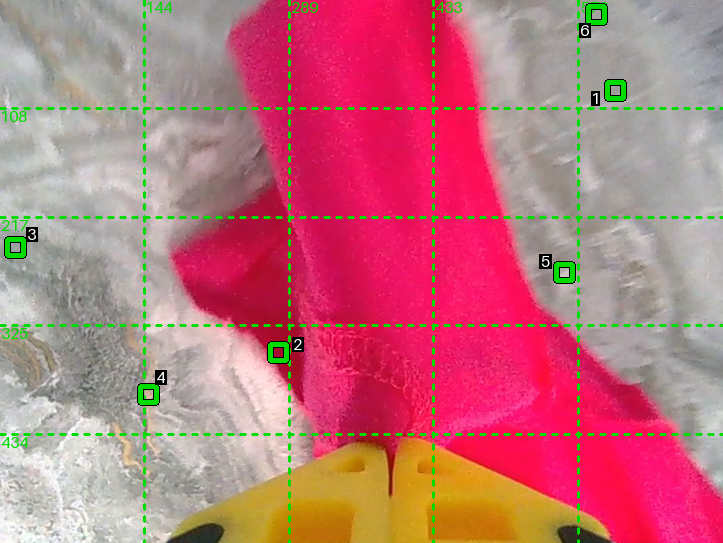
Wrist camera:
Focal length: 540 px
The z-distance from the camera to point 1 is 33.7 cm.
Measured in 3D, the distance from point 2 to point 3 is 11.6 cm.
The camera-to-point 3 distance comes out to 21.2 cm.
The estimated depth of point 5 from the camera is 33.3 cm.
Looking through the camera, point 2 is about 25.5 cm away.
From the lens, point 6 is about 32.5 cm away.
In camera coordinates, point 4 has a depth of 23.8 cm.
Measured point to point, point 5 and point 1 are 12.3 cm apart.
